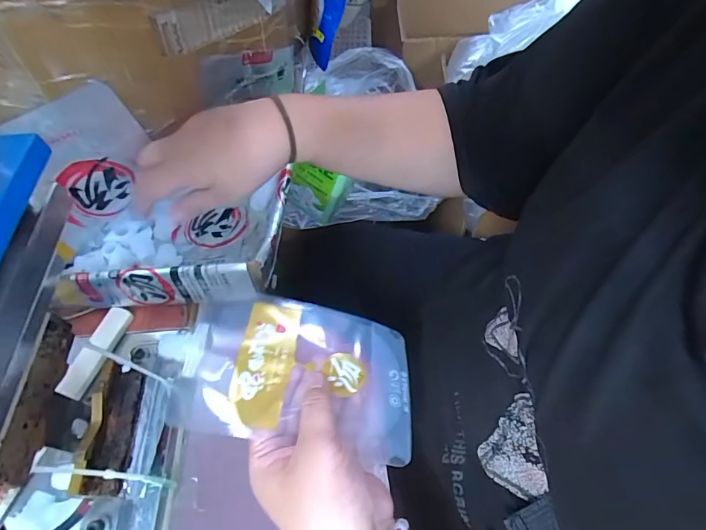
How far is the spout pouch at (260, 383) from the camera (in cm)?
32.2
